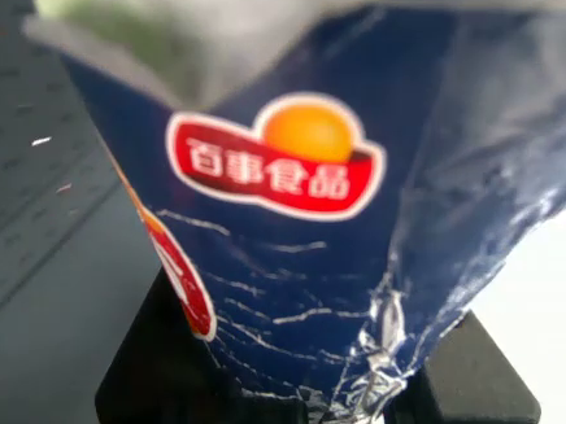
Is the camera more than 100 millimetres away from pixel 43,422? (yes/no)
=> Yes
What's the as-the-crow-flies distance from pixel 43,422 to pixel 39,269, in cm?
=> 11.0
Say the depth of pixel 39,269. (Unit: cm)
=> 30.2
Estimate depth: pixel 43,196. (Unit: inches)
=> 11.0
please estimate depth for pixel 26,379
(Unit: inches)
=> 10.0
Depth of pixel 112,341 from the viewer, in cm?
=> 27.6
